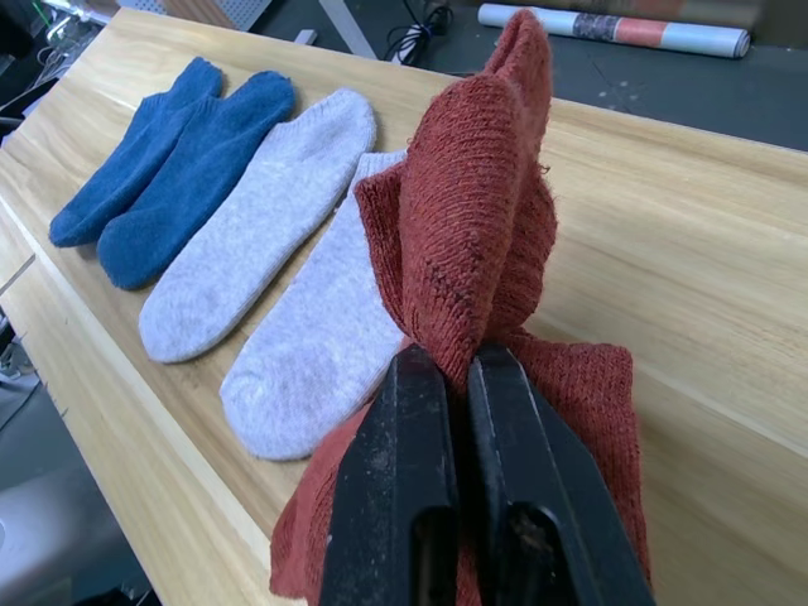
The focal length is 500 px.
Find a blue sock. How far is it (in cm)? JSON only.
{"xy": [164, 114], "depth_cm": 38.5}
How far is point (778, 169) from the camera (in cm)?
18.3
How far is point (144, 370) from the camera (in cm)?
28.3
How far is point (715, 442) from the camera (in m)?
0.157
